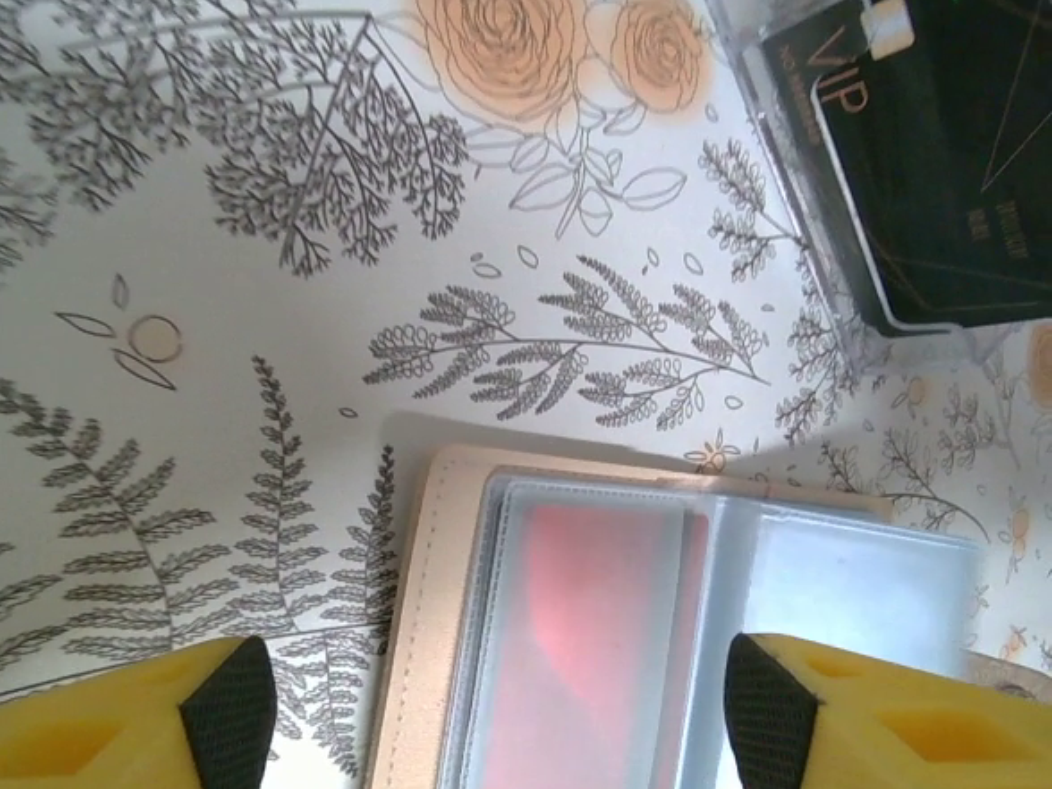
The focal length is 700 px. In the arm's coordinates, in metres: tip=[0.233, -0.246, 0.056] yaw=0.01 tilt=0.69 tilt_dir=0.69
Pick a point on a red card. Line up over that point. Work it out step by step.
Red card: at (596, 662)
Spot straight below the gripper: (375, 591)
Offset right in the image ≈ 0.050 m
Offset up in the image ≈ -0.024 m
Image right, in the arm's axes = (cos(yaw), sin(yaw)) = (cos(0.01), sin(0.01)) = (1.000, 0.010)
Image up, in the arm's axes = (-sin(yaw), cos(yaw)) = (-0.010, 1.000)
Move = offset right × image right + offset up × image up = 0.050 × (1.000, 0.010) + (-0.024) × (-0.010, 1.000) = (0.050, -0.024) m
New position = tip + move = (0.233, -0.246) + (0.050, -0.024) = (0.283, -0.270) m
Length of the move = √(0.050² + (-0.024)²) = 0.055 m
Lined up to begin with (within 0.02 m)? 0.055 ≥ 0.02, so no
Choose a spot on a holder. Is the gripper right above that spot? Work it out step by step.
Holder: at (417, 662)
Spot straight below the gripper: (375, 591)
Offset right in the image ≈ 0.008 m
Offset up in the image ≈ -0.016 m
Image right, in the arm's axes = (cos(yaw), sin(yaw)) = (cos(0.01), sin(0.01)) = (1.000, 0.010)
Image up, in the arm's axes = (-sin(yaw), cos(yaw)) = (-0.010, 1.000)
Move = offset right × image right + offset up × image up = 0.008 × (1.000, 0.010) + (-0.016) × (-0.010, 1.000) = (0.008, -0.016) m
New position = tip + move = (0.233, -0.246) + (0.008, -0.016) = (0.241, -0.262) m
Length of the move = √(0.008² + (-0.016)²) = 0.018 m
Lined up (within 0.02 m)? 0.018 < 0.02, so yes
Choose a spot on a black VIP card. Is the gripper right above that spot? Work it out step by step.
Black VIP card: at (927, 144)
Spot straight below the gripper: (375, 591)
Offset right in the image ≈ 0.124 m
Offset up in the image ≈ 0.093 m
Image right, in the arm's axes = (cos(yaw), sin(yaw)) = (cos(0.01), sin(0.01)) = (1.000, 0.010)
Image up, in the arm's axes = (-sin(yaw), cos(yaw)) = (-0.010, 1.000)
Move = offset right × image right + offset up × image up = 0.124 × (1.000, 0.010) + 0.093 × (-0.010, 1.000) = (0.123, 0.094) m
New position = tip + move = (0.233, -0.246) + (0.123, 0.094) = (0.356, -0.152) m
Length of the move = √(0.123² + 0.094²) = 0.155 m
Lined up (within 0.02 m)? 0.155 ≥ 0.02, so no
